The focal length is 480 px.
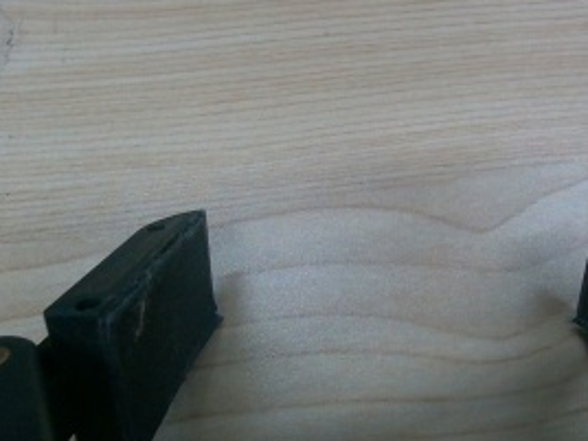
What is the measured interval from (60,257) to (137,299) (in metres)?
0.06

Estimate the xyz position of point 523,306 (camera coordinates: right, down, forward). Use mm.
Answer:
(49, 18, 97)

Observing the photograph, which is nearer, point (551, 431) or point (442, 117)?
point (551, 431)

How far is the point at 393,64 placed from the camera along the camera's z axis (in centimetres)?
13.3

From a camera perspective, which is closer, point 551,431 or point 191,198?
point 551,431

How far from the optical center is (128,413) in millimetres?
67

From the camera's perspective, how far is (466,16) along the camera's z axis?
5.46 inches

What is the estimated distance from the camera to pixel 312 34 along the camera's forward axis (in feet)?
0.46

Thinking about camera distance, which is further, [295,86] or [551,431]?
[295,86]

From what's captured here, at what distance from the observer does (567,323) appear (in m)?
0.09

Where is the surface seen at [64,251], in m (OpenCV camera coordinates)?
(-0.052, 0.007, 0.117)

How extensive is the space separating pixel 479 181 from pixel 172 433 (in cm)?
8.7

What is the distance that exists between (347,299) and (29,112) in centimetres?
10.1

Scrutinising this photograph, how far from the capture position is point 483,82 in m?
0.13

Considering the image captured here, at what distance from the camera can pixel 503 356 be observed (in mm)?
93

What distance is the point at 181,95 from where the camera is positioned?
136 mm

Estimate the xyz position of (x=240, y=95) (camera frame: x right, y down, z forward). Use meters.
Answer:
(-0.014, -0.034, 0.133)

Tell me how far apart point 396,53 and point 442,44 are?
0.046 ft

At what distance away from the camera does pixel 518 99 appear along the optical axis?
0.402 ft

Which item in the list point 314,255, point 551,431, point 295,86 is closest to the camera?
point 551,431

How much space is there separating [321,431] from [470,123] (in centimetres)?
8.3

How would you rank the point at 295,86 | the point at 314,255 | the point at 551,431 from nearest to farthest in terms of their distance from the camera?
the point at 551,431 < the point at 314,255 < the point at 295,86

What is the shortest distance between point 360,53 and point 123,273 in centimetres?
9.5
